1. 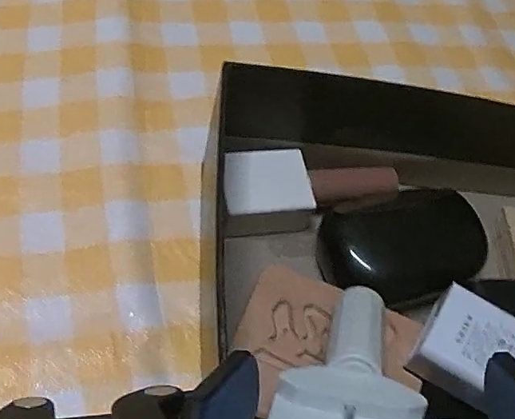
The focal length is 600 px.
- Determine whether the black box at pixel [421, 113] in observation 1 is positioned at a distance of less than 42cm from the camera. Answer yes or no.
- yes
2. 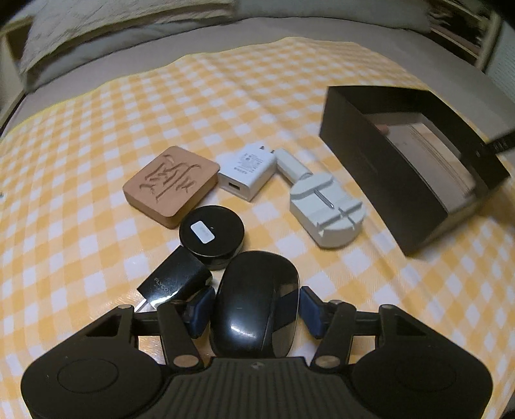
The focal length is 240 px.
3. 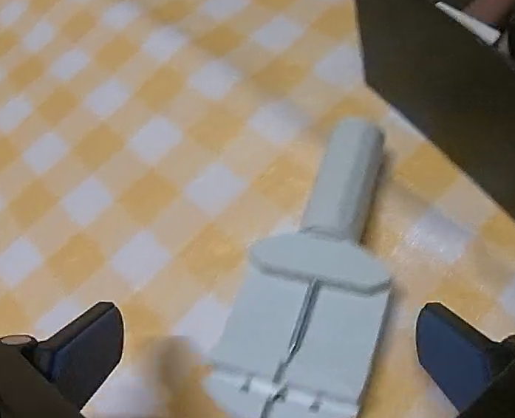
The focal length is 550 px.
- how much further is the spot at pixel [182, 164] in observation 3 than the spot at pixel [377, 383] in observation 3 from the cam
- The spot at pixel [182, 164] in observation 3 sits deeper in the scene than the spot at pixel [377, 383] in observation 3, by 5.5cm.
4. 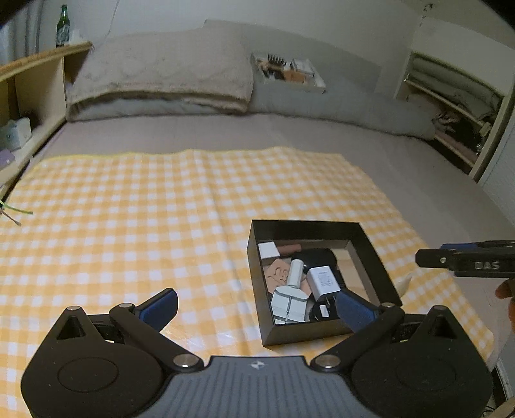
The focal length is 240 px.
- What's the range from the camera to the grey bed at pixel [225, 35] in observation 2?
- The z-distance from the camera to the grey bed at pixel [225, 35] in observation 2 is 48.4cm.
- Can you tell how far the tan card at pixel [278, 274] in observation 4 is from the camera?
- The camera sees the tan card at pixel [278, 274] in observation 4 at a depth of 35.3cm.
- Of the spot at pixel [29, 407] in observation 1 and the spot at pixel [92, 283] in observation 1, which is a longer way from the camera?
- Of the pair the spot at pixel [29, 407] in observation 1 and the spot at pixel [92, 283] in observation 1, the one farther out is the spot at pixel [92, 283] in observation 1.
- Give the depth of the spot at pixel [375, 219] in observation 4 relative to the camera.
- The spot at pixel [375, 219] in observation 4 sits 52.5cm from the camera.
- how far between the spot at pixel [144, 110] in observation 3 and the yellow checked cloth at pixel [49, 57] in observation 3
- The straight-line distance between the spot at pixel [144, 110] in observation 3 and the yellow checked cloth at pixel [49, 57] in observation 3 is 7.7cm.
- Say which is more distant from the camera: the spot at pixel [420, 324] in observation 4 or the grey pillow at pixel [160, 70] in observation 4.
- Between the spot at pixel [420, 324] in observation 4 and the grey pillow at pixel [160, 70] in observation 4, the more distant from the lens is the grey pillow at pixel [160, 70] in observation 4.
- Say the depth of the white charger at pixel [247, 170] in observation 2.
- The distance from the camera to the white charger at pixel [247, 170] in observation 2 is 20.5cm.
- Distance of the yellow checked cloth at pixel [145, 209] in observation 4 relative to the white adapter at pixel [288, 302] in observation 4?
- distance from the white adapter at pixel [288, 302] in observation 4 to the yellow checked cloth at pixel [145, 209] in observation 4 is roughly 31.3cm
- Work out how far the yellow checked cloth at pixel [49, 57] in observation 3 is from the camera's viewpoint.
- The camera is separated from the yellow checked cloth at pixel [49, 57] in observation 3 by 27.0cm.
